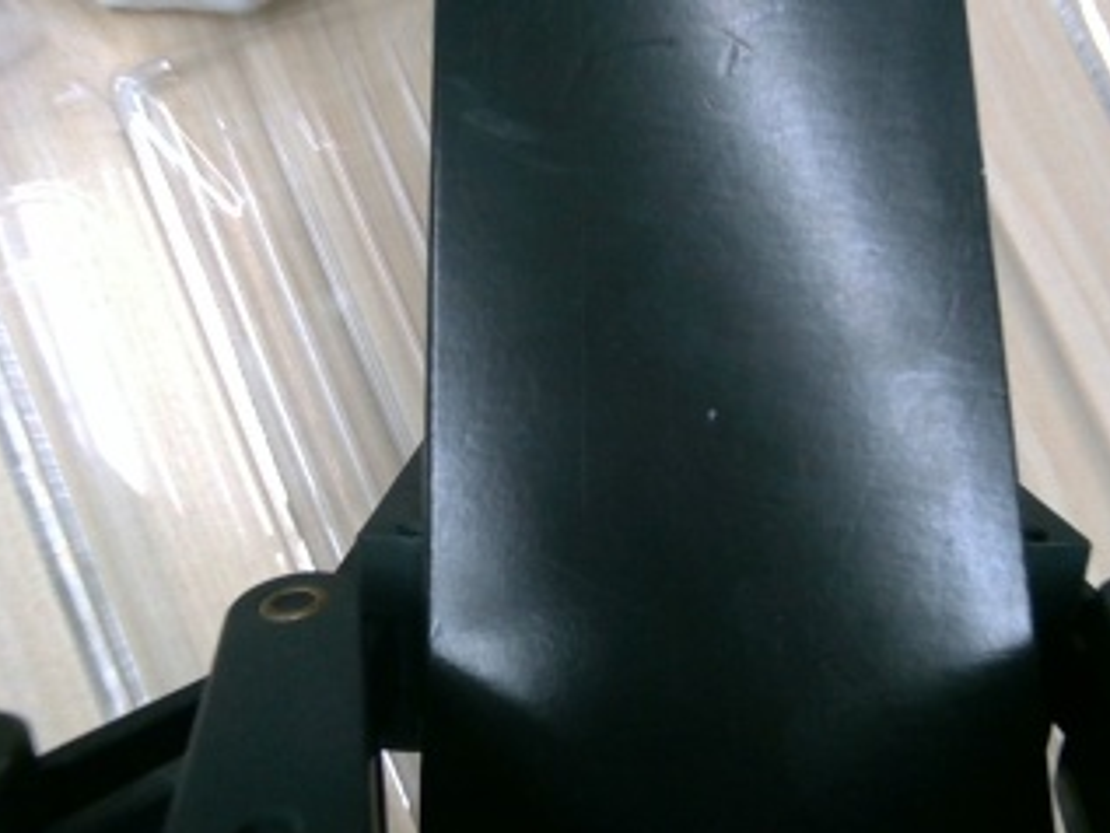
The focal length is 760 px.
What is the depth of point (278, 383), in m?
0.167
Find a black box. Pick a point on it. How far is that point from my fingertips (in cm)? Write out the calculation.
Where the fingertips would meet: at (682, 463), depth ~ 11.2 cm
Black box: at (705, 351), depth ~ 7.0 cm
Forward = object depth - fingertip depth = 7.0 - 11.2 = -4.2 cm
Right of the fingertips ~ -0.1 cm
Down from the fingertips ~ -1.3 cm
Total distance = sqrt(forward**2 + right**2 + down**2) = sqrt((-4.2)**2 + (-0.1)**2 + (-1.3)**2) = 4.4 cm
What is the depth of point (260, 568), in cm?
16.1
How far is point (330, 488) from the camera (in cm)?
16.5
